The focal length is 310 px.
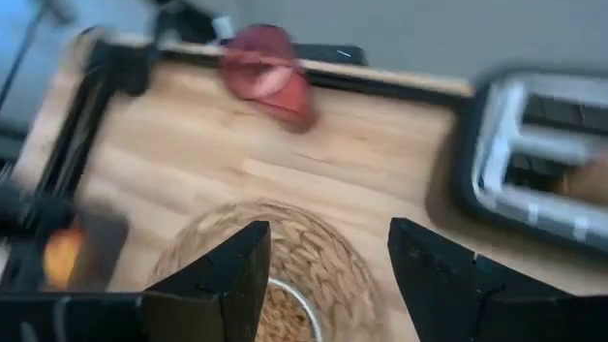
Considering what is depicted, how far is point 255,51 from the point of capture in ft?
1.23

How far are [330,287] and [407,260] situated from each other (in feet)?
1.13

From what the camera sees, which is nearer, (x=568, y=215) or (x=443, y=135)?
(x=568, y=215)

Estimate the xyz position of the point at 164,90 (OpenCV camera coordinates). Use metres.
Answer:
(-0.258, -0.148, 0.581)

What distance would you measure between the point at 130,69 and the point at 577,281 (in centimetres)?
72.3

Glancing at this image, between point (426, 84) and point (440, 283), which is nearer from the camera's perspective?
point (440, 283)

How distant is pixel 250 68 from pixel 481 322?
1.210 feet

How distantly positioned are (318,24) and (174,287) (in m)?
1.58

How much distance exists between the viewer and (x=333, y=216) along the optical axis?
441 mm

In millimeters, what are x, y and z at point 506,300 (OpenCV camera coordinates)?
(36, 23, 56)

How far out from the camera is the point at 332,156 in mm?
461

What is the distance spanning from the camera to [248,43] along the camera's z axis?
36.6cm

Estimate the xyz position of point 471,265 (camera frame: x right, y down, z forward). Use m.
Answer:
(0.037, 0.021, 0.070)

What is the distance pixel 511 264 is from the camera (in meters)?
0.37

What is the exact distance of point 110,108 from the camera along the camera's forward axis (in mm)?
610

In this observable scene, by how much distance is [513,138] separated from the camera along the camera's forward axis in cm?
23.7

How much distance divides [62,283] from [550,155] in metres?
0.61

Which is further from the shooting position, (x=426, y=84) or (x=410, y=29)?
(x=410, y=29)

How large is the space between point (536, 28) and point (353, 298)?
4.406 ft

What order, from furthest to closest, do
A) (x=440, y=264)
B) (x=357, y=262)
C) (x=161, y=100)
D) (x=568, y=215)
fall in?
(x=161, y=100), (x=357, y=262), (x=568, y=215), (x=440, y=264)

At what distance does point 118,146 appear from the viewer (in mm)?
583

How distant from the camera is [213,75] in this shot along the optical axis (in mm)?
556

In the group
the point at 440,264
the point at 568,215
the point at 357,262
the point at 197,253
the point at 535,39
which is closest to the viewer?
the point at 440,264
